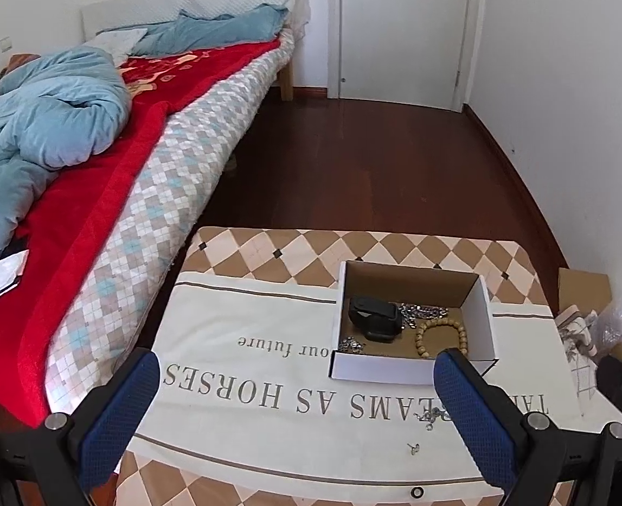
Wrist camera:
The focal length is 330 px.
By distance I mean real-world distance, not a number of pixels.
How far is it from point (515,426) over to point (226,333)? Approx. 380 millimeters
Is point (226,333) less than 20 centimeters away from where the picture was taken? No
